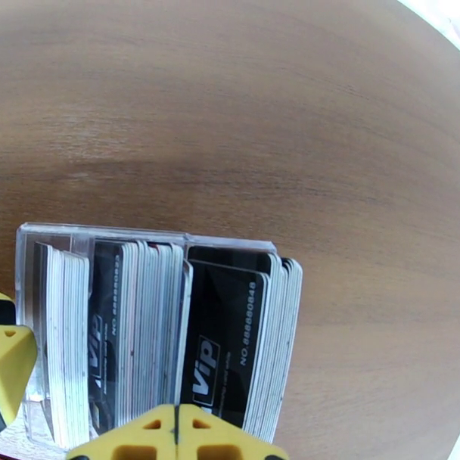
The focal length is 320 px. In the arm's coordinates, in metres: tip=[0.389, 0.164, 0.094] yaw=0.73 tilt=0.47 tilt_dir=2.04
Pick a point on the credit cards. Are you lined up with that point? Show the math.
Credit cards: pixel (222, 340)
Where the gripper would land: (186, 382)
Offset right in the image ≈ 0.013 m
Offset up in the image ≈ 0.017 m
Image right, in the arm's axes = (cos(yaw), sin(yaw)) = (cos(0.73), sin(0.73)) = (0.745, 0.667)
Image up, in the arm's axes = (-sin(yaw), cos(yaw)) = (-0.667, 0.745)
Move = offset right * image right + offset up * image up = 0.013 * (0.745, 0.667) + 0.017 * (-0.667, 0.745) = (-0.002, 0.021) m
New position = tip + move = (0.389, 0.164) + (-0.002, 0.021) = (0.387, 0.185) m
Length of the move = sqrt((-0.002)^2 + 0.021^2) = 0.021 m
Lined up (within 0.02 m)? 0.021 >= 0.02, so no
